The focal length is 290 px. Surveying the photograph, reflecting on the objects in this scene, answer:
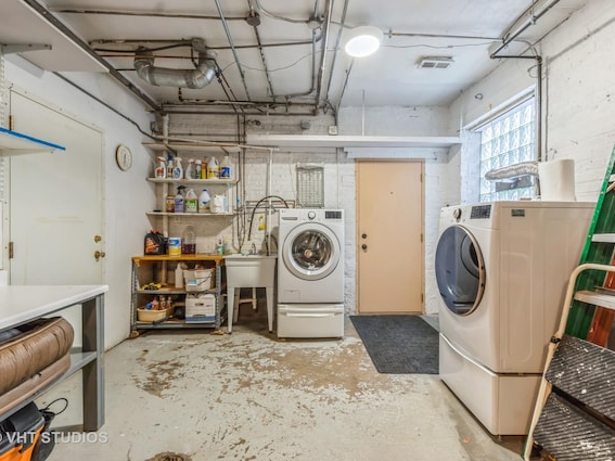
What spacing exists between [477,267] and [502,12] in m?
1.76

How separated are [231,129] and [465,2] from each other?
2643 mm

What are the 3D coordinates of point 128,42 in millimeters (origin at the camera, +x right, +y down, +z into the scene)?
(-1401, -1467, 2271)

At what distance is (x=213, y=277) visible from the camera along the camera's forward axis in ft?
10.6

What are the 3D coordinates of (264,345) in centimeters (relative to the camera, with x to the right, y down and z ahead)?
(-42, 110, 281)

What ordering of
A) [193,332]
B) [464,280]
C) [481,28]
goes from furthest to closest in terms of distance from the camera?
[193,332], [481,28], [464,280]

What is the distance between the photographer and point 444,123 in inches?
149

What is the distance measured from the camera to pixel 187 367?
236 cm

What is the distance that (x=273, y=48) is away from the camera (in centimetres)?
241

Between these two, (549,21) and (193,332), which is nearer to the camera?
(549,21)

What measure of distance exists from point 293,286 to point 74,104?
2375 millimetres

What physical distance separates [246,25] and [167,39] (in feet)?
2.22

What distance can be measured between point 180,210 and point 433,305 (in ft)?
10.8

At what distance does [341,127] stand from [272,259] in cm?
191

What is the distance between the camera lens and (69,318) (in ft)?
7.05

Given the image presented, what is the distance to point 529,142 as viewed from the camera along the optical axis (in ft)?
8.63

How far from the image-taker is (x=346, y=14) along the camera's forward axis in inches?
80.8

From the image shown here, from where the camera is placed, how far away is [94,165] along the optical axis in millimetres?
2475

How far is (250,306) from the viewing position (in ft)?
12.1

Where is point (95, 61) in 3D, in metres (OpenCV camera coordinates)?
(-1.36, -1.09, 1.86)

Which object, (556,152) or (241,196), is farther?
(241,196)

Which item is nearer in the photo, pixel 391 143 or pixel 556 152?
pixel 556 152

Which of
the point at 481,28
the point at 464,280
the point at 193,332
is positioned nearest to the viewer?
the point at 464,280
